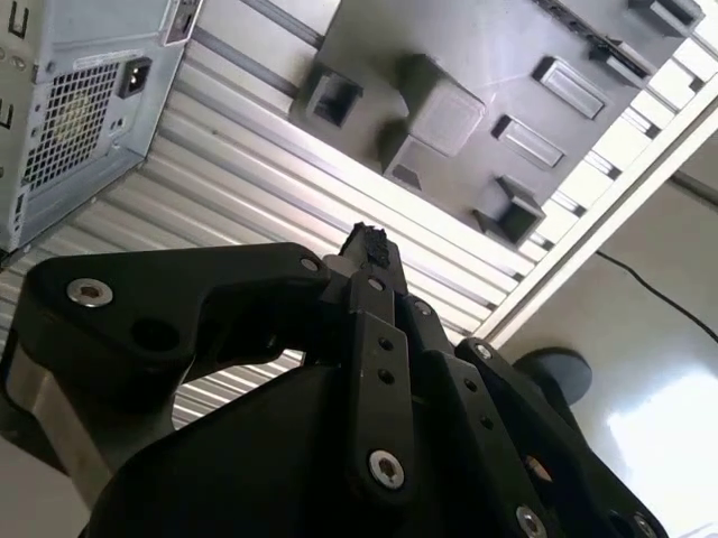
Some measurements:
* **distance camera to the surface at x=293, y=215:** 38.5 cm.
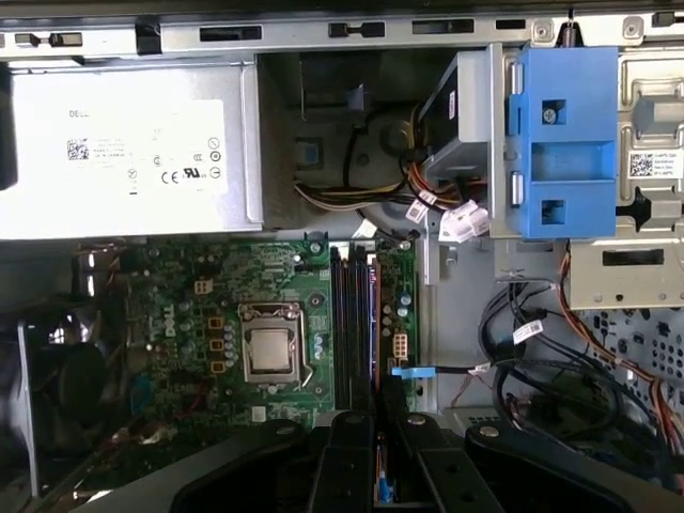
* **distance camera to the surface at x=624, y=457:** 27.9 cm.
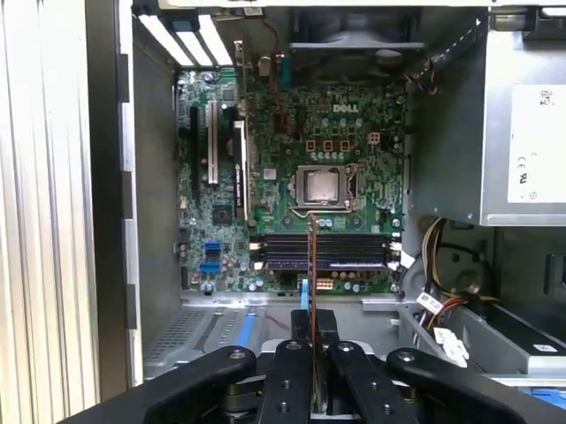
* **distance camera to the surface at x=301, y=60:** 26.1 cm.
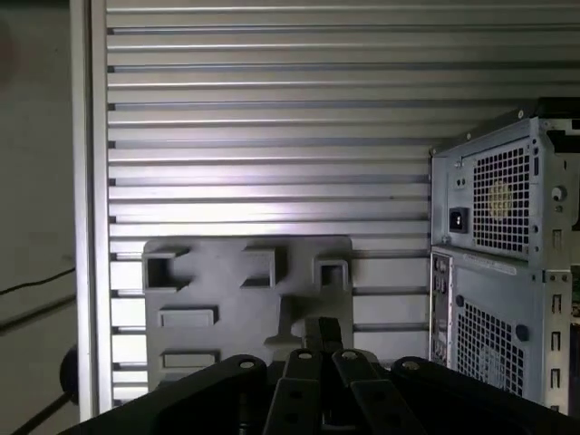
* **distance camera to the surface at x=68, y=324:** 119.4 cm.
